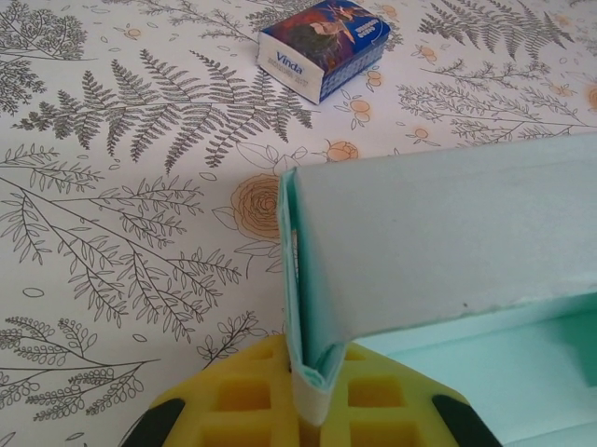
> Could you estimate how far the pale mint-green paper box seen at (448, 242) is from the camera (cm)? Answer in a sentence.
The camera sees the pale mint-green paper box seen at (448, 242) at a depth of 5.8 cm.
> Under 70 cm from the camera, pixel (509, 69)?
yes
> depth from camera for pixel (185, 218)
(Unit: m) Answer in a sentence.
Pixel (185, 218) is at a depth of 0.173 m.
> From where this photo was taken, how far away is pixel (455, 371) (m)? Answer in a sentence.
Measured from the camera, pixel (455, 371) is 0.137 m away.
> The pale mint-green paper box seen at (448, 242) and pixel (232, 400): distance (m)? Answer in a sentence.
distance from the pale mint-green paper box seen at (448, 242) to pixel (232, 400) is roughly 0.050 m
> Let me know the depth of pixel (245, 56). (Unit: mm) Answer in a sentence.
Relative to the camera, pixel (245, 56) sits at a depth of 244 mm.
